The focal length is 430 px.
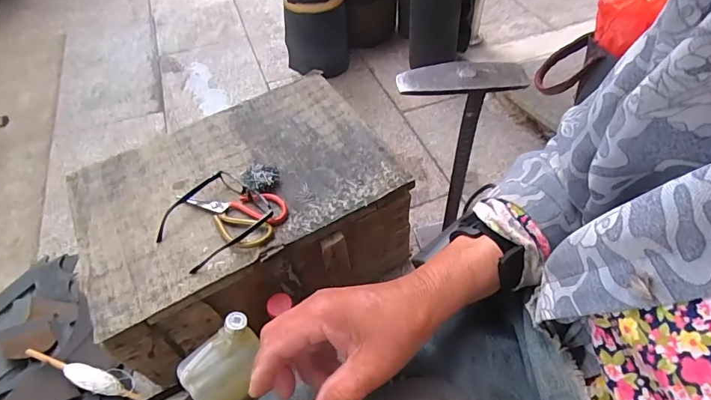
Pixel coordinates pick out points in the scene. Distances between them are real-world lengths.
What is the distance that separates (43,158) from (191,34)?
54.7 cm

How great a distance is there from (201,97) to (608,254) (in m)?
1.124

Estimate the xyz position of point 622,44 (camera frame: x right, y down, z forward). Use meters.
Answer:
(0.453, -0.264, 0.727)

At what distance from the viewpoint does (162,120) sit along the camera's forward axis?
1138mm

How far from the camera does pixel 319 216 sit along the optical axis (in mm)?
629

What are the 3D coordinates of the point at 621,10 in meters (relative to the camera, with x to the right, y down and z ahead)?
(0.448, -0.318, 0.722)

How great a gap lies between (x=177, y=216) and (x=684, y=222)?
62.7 centimetres

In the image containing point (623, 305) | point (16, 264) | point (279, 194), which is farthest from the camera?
point (16, 264)

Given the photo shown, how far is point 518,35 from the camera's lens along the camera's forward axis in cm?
119.1

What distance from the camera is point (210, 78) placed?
3.855ft

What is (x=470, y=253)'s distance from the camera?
0.985 ft

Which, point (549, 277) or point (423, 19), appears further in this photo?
point (423, 19)

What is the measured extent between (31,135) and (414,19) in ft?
3.338

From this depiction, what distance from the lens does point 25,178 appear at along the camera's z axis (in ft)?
3.325

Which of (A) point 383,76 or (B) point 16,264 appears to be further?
(A) point 383,76

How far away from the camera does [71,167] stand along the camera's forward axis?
3.329 ft

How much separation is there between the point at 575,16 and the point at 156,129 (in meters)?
1.200

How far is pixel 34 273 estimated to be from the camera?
84.2 centimetres

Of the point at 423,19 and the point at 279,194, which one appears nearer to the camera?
the point at 279,194

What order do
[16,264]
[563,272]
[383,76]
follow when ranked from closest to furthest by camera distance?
[563,272]
[16,264]
[383,76]

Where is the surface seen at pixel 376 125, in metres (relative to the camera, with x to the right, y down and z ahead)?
(0.051, -0.183, 1.048)

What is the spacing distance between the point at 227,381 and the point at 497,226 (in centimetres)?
46.1

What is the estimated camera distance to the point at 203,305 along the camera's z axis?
59.0cm
